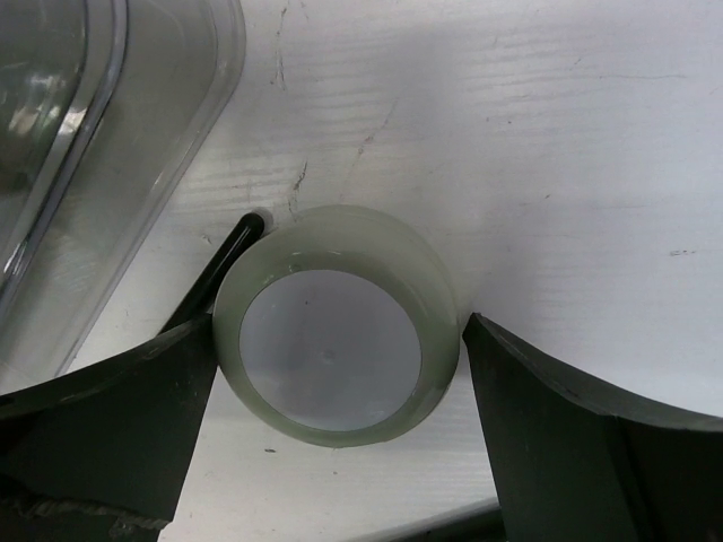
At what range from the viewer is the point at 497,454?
0.118 meters

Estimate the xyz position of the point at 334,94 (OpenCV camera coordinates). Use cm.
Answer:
(-0.8, -5.4, 12.9)

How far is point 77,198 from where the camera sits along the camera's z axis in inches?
5.81

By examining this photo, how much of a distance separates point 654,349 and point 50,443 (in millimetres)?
165

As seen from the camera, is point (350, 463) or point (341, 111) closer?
point (341, 111)

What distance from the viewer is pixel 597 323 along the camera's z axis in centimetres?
14.4

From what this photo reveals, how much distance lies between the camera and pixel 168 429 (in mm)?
111

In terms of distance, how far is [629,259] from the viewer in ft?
0.445

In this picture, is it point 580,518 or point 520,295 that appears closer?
point 580,518

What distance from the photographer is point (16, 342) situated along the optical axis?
175 millimetres

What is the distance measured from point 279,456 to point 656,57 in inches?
7.28

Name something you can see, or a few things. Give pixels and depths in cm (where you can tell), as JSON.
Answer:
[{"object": "black brush handle", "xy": [220, 272]}, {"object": "pale round jar", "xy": [333, 340], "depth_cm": 12.7}]

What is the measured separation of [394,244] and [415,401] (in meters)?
0.047

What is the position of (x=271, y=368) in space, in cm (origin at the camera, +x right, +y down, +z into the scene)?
(-2.7, 2.7, 13.2)

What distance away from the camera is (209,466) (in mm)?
187

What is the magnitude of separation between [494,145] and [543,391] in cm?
7.3

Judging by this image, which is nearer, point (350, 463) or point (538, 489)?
point (538, 489)

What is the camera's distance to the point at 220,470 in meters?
0.187
